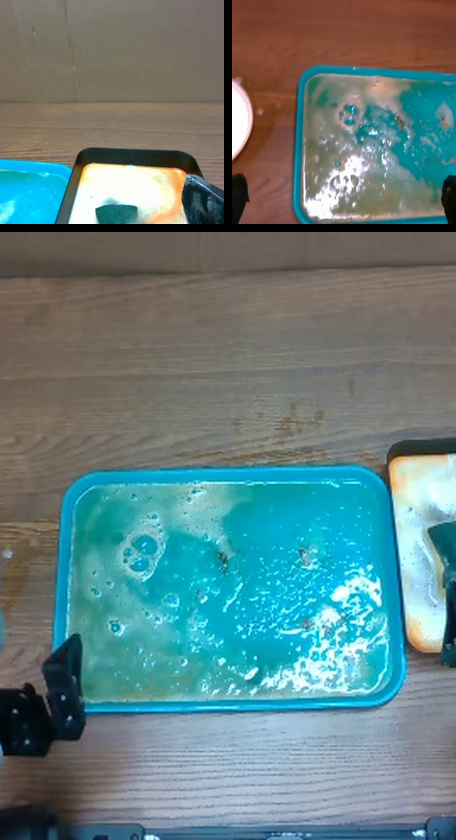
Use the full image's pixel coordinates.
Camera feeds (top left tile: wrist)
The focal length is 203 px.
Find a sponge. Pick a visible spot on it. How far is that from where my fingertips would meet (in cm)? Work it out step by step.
Where the fingertips would meet: pixel (84, 185), depth ≈ 9.5 cm
Sponge: pixel (116, 213), depth ≈ 24.8 cm
Forward = object depth - fingertip depth = 24.8 - 9.5 = 15.3 cm
Right of the fingertips ≈ 3.9 cm
Down from the fingertips ≈ 9.2 cm
Total distance = sqrt(forward^2 + right^2 + down^2) = sqrt(15.3^2 + 3.9^2 + 9.2^2) = 18.3 cm
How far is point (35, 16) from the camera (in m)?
0.560
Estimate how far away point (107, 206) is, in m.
0.257
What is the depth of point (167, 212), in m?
0.268
